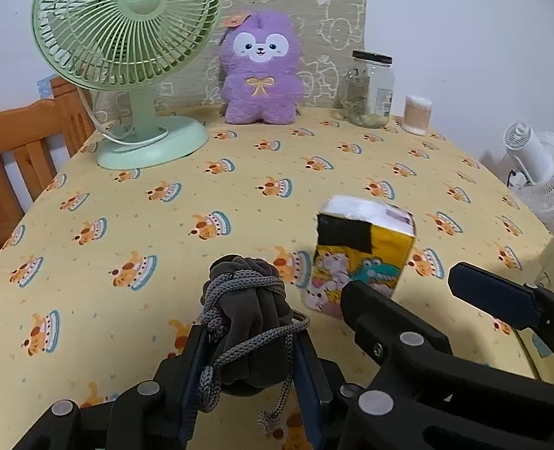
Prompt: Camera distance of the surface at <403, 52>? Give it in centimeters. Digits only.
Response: 51.4

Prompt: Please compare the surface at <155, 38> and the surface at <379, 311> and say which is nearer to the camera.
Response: surface at <379, 311>

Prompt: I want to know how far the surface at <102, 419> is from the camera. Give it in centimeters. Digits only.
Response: 5.6

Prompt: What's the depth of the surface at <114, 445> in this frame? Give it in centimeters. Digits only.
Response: 4.3

